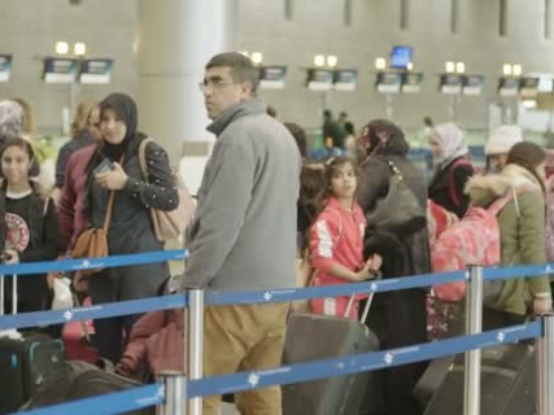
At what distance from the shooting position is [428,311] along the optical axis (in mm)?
8132

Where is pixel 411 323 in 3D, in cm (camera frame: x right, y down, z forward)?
(72, 62, 801)

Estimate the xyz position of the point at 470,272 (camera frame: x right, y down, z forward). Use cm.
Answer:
(86, 29, 669)

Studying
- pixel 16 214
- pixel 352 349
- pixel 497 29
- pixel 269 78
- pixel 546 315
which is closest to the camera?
pixel 546 315

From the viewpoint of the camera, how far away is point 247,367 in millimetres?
5913

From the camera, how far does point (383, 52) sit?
135 feet

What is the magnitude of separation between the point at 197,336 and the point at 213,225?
1.42 feet

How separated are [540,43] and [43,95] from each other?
751 inches

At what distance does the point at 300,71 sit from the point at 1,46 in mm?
9260

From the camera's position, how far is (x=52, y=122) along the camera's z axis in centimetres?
3337

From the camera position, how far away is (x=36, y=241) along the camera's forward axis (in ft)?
27.4

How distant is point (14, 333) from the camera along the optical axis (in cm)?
801

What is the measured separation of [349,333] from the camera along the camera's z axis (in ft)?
23.4

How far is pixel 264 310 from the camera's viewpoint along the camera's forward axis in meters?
5.77

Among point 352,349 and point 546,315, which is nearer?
point 546,315

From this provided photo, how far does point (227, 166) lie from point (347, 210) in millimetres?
2604

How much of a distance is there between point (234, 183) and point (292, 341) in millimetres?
1871

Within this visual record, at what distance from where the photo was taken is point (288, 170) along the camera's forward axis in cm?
576

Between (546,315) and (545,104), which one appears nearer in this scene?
(546,315)

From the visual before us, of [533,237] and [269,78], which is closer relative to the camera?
[533,237]

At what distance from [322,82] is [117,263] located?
31.4 m

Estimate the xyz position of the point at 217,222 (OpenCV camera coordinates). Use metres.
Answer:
(-0.22, 0.06, 5.59)

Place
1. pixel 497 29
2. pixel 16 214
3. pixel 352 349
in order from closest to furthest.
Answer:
pixel 352 349, pixel 16 214, pixel 497 29
